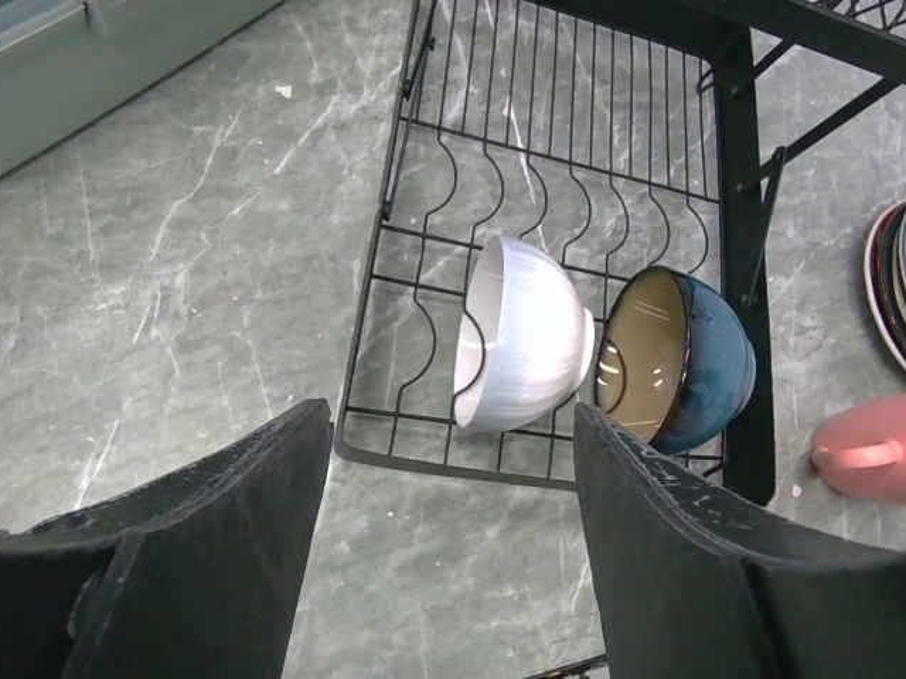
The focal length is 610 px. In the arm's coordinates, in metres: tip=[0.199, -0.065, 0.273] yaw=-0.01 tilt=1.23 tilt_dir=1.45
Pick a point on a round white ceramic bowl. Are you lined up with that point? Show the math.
Round white ceramic bowl: at (520, 371)
Spot straight below the gripper: (345, 496)
Error right in the picture ≈ 0.074 m
Error up in the picture ≈ 0.057 m
Picture right, in the arm's axes = (cos(yaw), sin(yaw)) = (cos(-0.01), sin(-0.01)) = (1.000, -0.010)
Picture up, in the arm's axes = (-sin(yaw), cos(yaw)) = (0.010, 1.000)
Move = error right × picture right + error up × picture up = 0.074 × (1.000, -0.010) + 0.057 × (0.010, 1.000) = (0.075, 0.056) m
New position = tip + move = (0.199, -0.065) + (0.075, 0.056) = (0.274, -0.009) m
Distance to move = √(0.075² + 0.056²) = 0.094 m
Lined up (within 0.02 m)? 0.094 ≥ 0.02, so no
